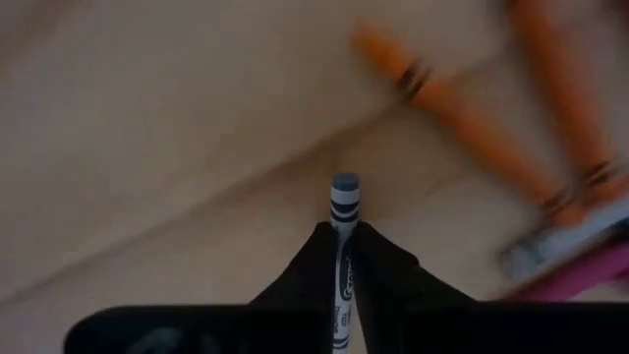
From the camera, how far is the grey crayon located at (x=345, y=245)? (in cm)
The grey crayon located at (x=345, y=245) lies at roughly 9.1 cm from the camera.
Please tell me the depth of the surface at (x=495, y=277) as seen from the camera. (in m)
From the lens, the surface at (x=495, y=277) is about 0.119 m away.
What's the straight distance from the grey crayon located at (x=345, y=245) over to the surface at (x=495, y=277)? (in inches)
Taking depth into account, the grey crayon located at (x=345, y=245) and the surface at (x=495, y=277) are 2.7 in apart.
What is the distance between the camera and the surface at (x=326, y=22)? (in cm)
The surface at (x=326, y=22) lies at roughly 8.8 cm from the camera.
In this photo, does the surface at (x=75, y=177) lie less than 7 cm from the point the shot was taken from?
No.
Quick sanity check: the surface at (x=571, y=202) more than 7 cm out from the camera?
Yes.
